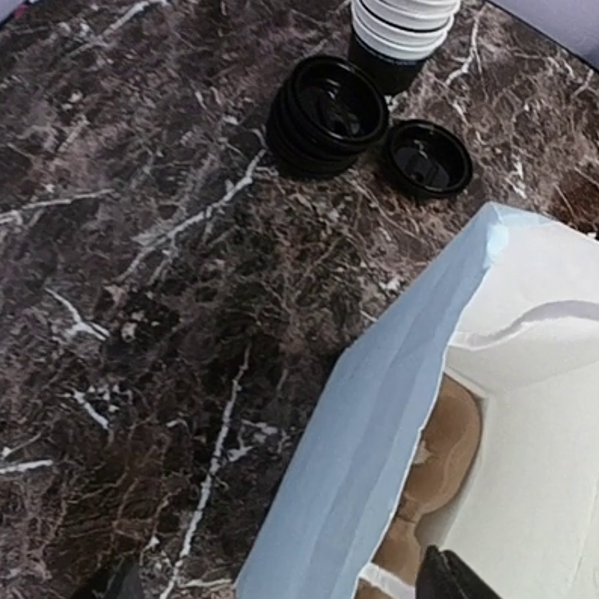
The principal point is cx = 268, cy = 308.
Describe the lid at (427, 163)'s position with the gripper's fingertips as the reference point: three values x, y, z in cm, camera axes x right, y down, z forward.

14.9, -19.2, 37.4

